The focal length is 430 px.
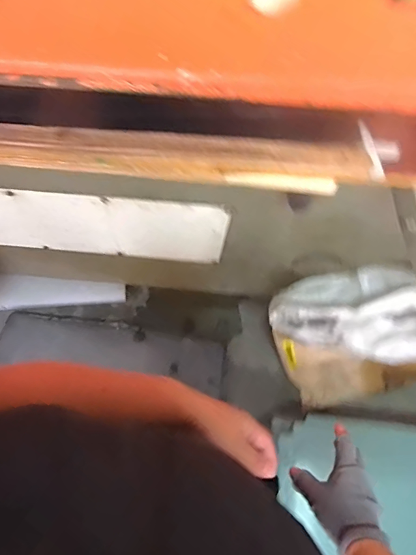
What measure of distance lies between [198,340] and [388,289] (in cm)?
63.0

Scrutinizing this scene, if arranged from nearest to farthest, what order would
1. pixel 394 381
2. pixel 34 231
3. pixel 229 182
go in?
pixel 229 182
pixel 34 231
pixel 394 381

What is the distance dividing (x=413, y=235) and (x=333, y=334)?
533mm

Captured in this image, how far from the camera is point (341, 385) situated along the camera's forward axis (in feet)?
4.424

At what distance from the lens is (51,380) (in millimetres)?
363

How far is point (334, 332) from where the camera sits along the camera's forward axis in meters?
1.118

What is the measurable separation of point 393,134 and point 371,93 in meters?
0.082

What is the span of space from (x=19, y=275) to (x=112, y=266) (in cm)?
29.2

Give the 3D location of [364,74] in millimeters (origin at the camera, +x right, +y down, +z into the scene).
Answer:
(193, -254, 543)

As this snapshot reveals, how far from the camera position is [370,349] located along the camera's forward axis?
3.628 feet

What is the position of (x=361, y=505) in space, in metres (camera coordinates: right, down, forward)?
(0.160, 0.239, 0.487)

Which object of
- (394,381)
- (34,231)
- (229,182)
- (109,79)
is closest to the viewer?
(109,79)

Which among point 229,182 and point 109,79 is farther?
point 229,182

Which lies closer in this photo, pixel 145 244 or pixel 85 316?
pixel 145 244

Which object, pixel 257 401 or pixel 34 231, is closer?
pixel 34 231

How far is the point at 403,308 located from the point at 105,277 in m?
0.869

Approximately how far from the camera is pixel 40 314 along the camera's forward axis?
56.37 inches

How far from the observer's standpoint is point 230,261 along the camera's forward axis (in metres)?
1.150

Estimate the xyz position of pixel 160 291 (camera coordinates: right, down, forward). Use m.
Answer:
(-0.161, 0.047, 1.455)

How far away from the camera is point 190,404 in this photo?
43.7cm

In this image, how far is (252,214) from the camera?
2.894 ft

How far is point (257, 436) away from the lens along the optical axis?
1.555ft

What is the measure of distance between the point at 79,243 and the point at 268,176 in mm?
626
